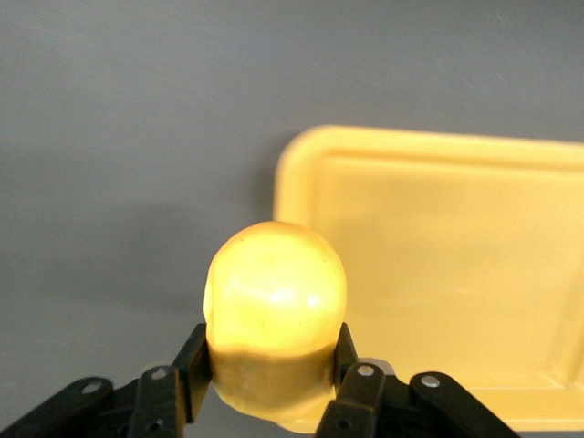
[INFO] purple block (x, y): no purple block visible
